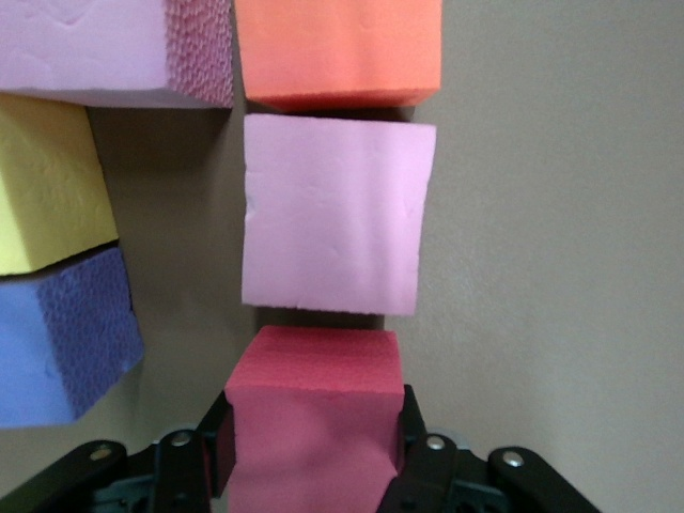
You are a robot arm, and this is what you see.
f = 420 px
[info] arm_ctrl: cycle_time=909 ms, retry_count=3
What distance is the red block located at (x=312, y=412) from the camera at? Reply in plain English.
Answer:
The distance between the lens and the red block located at (x=312, y=412) is 13.5 cm.
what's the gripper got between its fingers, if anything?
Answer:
a pinkish-red foam block
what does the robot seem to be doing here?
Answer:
it looks like it's picking up or placing a foam block among others.
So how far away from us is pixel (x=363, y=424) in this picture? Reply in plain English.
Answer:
Relative to the camera, pixel (x=363, y=424) sits at a depth of 13.5 cm.
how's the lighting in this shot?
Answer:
fairly soft, with some shadows between things
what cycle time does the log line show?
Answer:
the log shows a cycle time of 909 ms.
